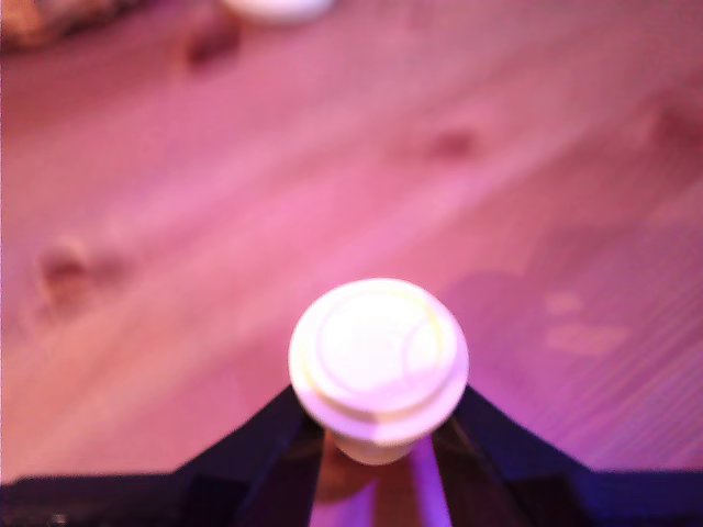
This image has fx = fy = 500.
Tell me if the surface at (425, 403) is beyond 20 centimetres from the camera.
A) Yes
B) No
B)
Tell me if the surface at (476, 459) is beyond 10 centimetres from the camera.
A) Yes
B) No
B)
What's the camera depth reading for the cream-beige coffee capsule near (379, 351)?
A) 2.3 centimetres
B) 20.8 centimetres
C) 4.8 centimetres
D) 9.9 centimetres
D)
how far away is the surface at (426, 343) from the camera in this shot
A) 20.6 centimetres
B) 10.0 centimetres
B)
how far away is the cream-beige coffee capsule near (379, 351) from the surface at (426, 343)
1.0 centimetres.
Find out if the surface at (478, 478) is farther than 10 centimetres from the camera
A) No
B) Yes
A)
i need the depth for the surface at (338, 352)
A) 10.0 centimetres
B) 2.1 centimetres
C) 6.0 centimetres
D) 3.6 centimetres
A)
